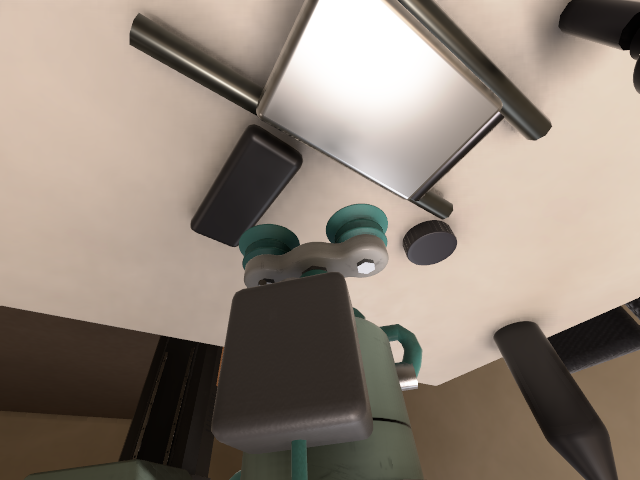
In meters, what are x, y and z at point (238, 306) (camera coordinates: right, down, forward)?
(-0.021, 0.017, 0.075)

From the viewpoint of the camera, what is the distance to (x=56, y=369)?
7.318 feet

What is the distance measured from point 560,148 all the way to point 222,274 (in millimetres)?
352

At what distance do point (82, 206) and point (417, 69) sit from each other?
28.6 cm

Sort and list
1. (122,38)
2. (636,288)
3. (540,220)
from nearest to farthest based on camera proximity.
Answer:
1. (122,38)
2. (540,220)
3. (636,288)

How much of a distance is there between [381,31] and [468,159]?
15.6 centimetres

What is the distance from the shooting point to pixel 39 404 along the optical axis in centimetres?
271.5

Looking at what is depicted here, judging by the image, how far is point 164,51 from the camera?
15.9cm

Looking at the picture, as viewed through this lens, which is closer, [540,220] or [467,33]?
[467,33]

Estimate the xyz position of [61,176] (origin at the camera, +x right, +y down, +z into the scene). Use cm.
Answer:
(-20.9, -5.1, 23.3)

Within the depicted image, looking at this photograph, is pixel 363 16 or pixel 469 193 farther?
pixel 469 193

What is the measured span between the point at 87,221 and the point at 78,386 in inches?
125.00

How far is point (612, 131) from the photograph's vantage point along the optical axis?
0.789 feet

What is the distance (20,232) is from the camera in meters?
0.270

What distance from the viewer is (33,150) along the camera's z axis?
0.709 feet

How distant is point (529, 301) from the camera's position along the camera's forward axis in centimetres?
43.0

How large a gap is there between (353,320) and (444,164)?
151 millimetres

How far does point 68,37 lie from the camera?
0.559 ft

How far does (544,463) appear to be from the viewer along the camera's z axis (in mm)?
1448

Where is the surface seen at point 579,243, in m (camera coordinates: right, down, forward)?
(0.308, 0.004, 0.342)

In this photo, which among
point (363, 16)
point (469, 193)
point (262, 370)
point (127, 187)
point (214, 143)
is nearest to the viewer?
point (262, 370)

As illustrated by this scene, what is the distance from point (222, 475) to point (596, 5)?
14.738 feet

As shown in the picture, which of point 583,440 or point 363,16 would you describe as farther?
point 583,440
